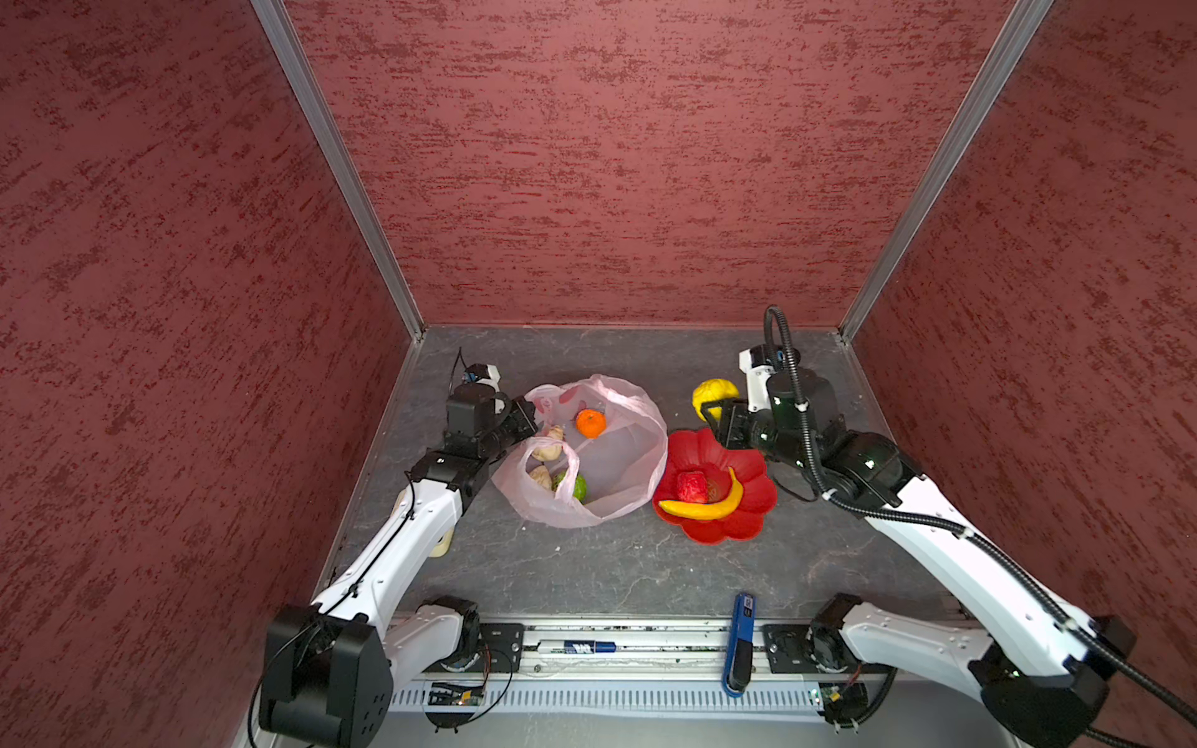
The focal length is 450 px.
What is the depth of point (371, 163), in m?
0.923
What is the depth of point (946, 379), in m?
0.921
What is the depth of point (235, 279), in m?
0.669
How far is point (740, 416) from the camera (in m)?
0.615
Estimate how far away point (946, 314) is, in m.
0.917
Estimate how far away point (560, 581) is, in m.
0.828
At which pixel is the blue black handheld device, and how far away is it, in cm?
(743, 640), 73.4 cm
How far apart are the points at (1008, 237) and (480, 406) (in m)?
0.920
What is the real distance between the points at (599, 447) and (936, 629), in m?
0.647
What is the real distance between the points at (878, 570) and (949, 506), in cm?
48.2
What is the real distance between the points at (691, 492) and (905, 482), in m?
0.458
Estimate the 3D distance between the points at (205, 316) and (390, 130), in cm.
48.0
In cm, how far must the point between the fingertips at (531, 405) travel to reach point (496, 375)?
10.3
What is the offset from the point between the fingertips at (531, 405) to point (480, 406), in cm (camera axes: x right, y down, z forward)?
-3.1, -1.5, -21.5
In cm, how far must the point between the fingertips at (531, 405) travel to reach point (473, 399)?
22.7
